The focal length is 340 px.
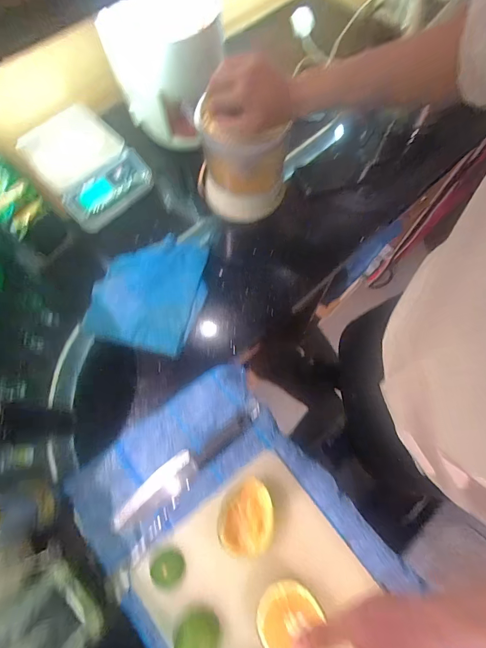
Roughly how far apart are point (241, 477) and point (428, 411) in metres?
0.268

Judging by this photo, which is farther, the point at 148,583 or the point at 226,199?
the point at 226,199

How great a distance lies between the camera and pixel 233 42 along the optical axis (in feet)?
2.700

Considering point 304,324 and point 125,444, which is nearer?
point 125,444

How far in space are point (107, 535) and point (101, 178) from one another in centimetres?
59.9

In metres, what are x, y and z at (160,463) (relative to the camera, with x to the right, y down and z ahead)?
(-0.122, 0.207, 0.501)

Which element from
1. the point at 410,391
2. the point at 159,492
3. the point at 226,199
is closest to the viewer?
the point at 410,391

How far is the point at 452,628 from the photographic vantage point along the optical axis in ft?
0.932

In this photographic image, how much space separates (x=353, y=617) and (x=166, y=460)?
0.979 ft

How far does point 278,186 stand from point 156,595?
0.637 metres

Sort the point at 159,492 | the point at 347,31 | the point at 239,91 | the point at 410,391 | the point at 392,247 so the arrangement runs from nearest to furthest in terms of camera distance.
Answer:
the point at 410,391
the point at 239,91
the point at 159,492
the point at 347,31
the point at 392,247

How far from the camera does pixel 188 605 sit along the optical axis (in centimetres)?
42.7

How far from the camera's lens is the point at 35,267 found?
71.6cm

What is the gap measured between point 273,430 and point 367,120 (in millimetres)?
633

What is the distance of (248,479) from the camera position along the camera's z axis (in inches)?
17.98

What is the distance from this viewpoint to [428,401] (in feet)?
1.116

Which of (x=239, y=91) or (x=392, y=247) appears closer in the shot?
(x=239, y=91)

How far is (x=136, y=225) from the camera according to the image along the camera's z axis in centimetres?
94.4

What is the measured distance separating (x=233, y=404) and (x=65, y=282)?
1.738ft

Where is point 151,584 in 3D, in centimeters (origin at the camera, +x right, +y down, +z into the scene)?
(-11.9, 33.8, 44.2)

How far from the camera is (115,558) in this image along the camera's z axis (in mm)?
453

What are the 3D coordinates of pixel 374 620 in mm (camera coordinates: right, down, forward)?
(116, 261, 296)

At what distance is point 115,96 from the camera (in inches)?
28.72
